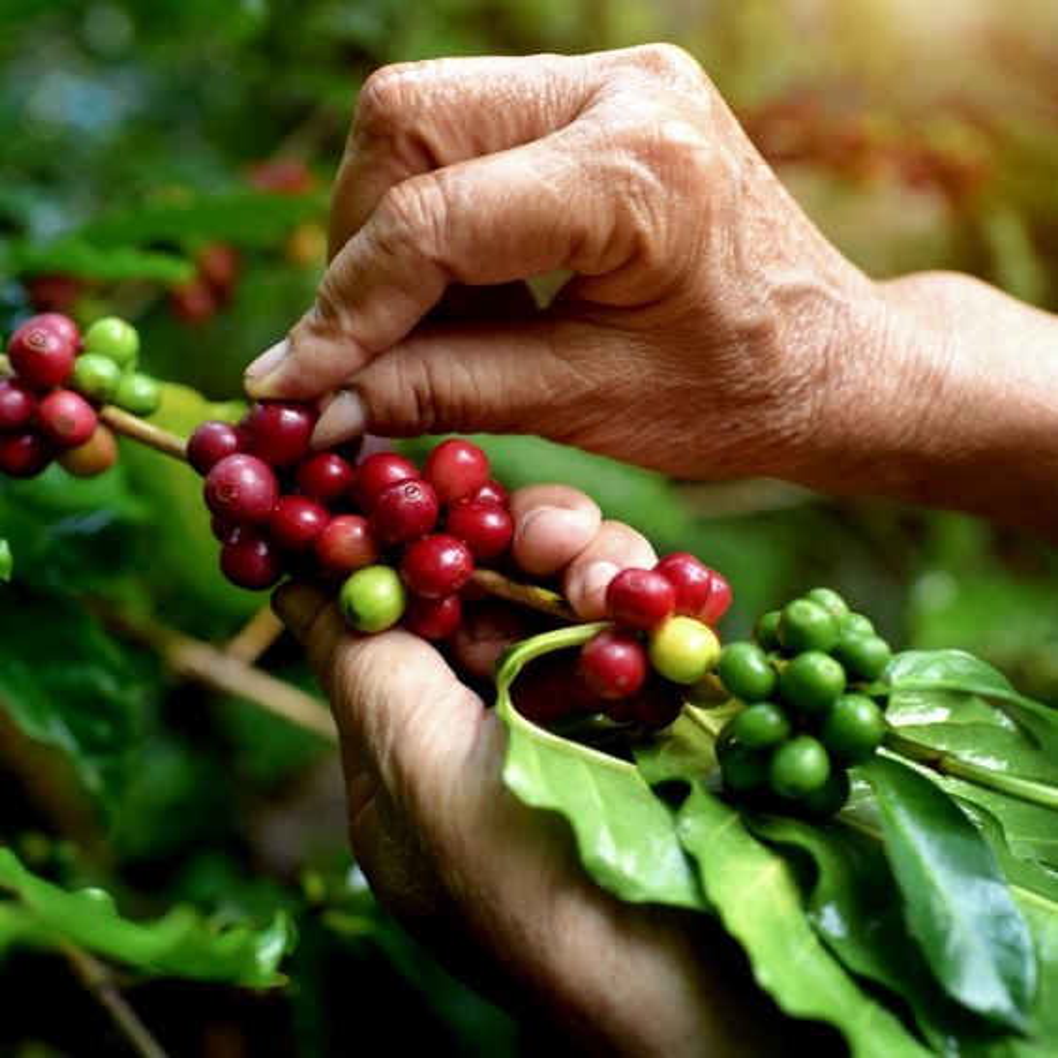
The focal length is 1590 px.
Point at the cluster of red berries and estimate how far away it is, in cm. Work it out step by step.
Position in the image: (349, 516)
Endpoints: (188, 460), (496, 561)
Apparent size = √((496 − 188)² + (561 − 460)²) = 324 px
Real size ≈ 6.3 cm
Distance from the camera = focal length × real size ÷ apparent size = 1590 × 6.3 ÷ 324 = 30.9 cm
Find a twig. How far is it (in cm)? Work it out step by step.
Position in the image: (222, 672)
Endpoints: (90, 604), (334, 728)
Apparent size = √((334 − 90)² + (728 − 604)²) = 274 px
Real size ≈ 8.1 cm
Distance from the camera = focal length × real size ÷ apparent size = 1590 × 8.1 ÷ 274 = 47.0 cm
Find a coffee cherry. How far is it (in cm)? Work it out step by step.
Position in the image: (241, 490)
Endpoints: (203, 486), (278, 494)
Apparent size = √((278 − 203)² + (494 − 486)²) = 75 px
Real size ≈ 1.4 cm
Distance from the camera = focal length × real size ÷ apparent size = 1590 × 1.4 ÷ 75 = 29.7 cm
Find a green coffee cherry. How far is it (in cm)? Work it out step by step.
Position in the image: (372, 599)
Endpoints: (346, 619), (398, 576)
Apparent size = √((398 − 346)² + (619 − 576)²) = 67 px
Real size ≈ 1.3 cm
Distance from the camera = focal length × real size ÷ apparent size = 1590 × 1.3 ÷ 67 = 30.9 cm
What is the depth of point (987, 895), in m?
0.261
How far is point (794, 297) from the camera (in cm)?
37.6
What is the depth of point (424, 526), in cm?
30.3
